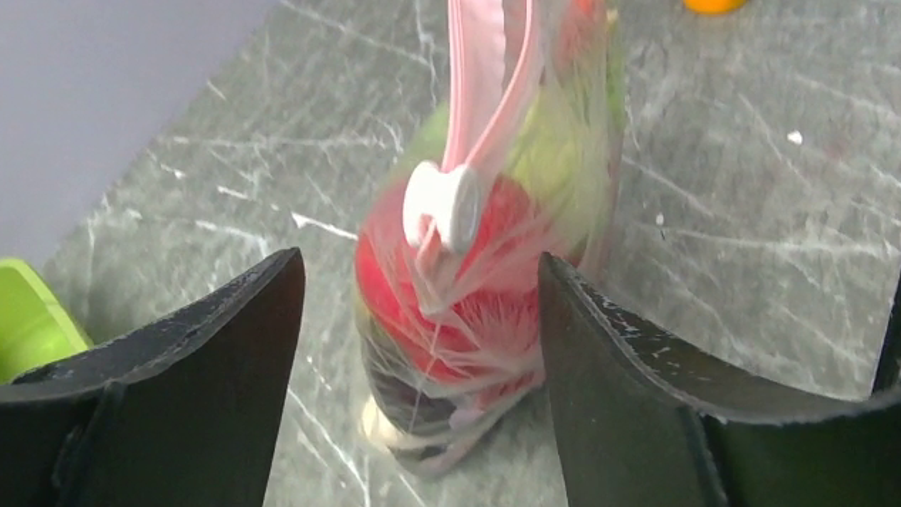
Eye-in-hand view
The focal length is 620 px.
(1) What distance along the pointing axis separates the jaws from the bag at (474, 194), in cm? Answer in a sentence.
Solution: The along-axis distance from the fingertips to the bag at (474, 194) works out to 3.5 centimetres.
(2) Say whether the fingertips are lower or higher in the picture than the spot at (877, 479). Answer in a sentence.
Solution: The fingertips are higher in the picture.
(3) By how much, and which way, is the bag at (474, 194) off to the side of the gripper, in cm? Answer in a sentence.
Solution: Taken left-right from the claw, the bag at (474, 194) is located 1.4 centimetres right.
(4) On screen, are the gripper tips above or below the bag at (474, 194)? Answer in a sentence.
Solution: In the photo, the gripper tips are below the bag at (474, 194).
